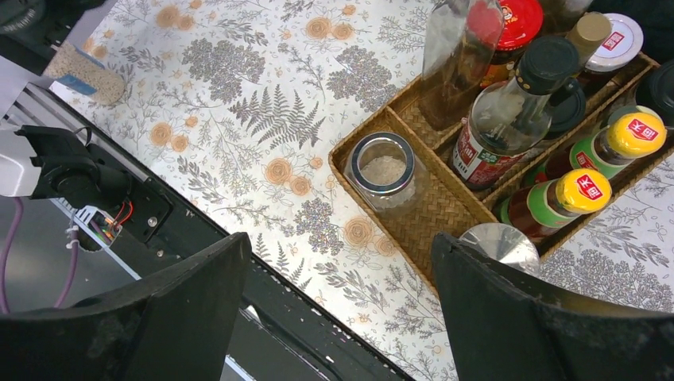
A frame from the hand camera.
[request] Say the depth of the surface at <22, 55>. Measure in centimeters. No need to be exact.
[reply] 36 centimeters
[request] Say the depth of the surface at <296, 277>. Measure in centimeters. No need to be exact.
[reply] 46 centimeters
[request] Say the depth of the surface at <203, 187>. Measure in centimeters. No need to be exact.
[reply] 52 centimeters
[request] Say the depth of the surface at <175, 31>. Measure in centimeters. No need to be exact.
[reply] 59 centimeters
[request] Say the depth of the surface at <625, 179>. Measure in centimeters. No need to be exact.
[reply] 38 centimeters
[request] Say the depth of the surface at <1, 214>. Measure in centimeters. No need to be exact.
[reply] 57 centimeters
